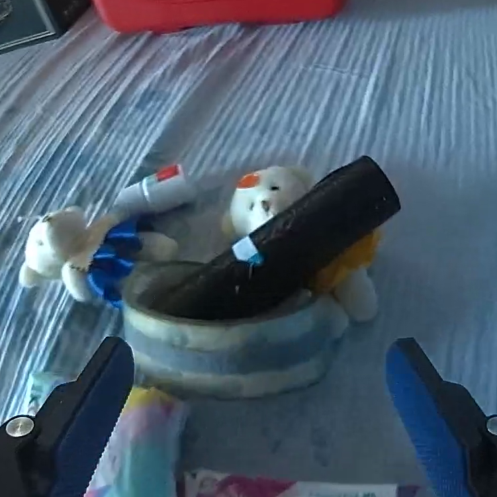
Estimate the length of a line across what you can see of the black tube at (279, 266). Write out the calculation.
True span ≈ 3.8 cm
Edge pixels: (256, 229), (297, 293)
Span in the image = √((297 − 256)² + (293 − 229)²) = 76 px
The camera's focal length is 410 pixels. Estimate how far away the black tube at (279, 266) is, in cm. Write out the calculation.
Distance = focal length × true span ÷ span in the image = 410 × 3.8 ÷ 76 = 20.5 cm
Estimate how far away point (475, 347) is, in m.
0.204
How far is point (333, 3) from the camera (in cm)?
36.0
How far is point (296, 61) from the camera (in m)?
0.367
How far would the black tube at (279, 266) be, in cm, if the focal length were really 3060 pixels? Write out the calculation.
Distance = focal length × true span ÷ span in the image = 3060 × 3.8 ÷ 76 = 153.0 cm
